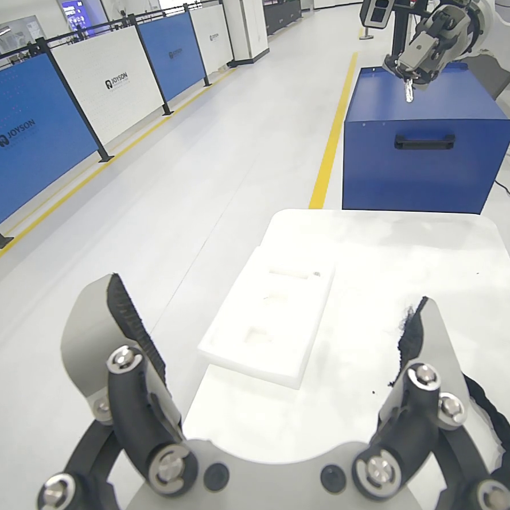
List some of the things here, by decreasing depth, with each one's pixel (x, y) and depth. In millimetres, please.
white partition panel: [209, 22], 4489 mm
blue partition panel: [171, 45], 3767 mm
white partition panel: [109, 74], 2947 mm
white foam tray: [265, 327], 535 mm

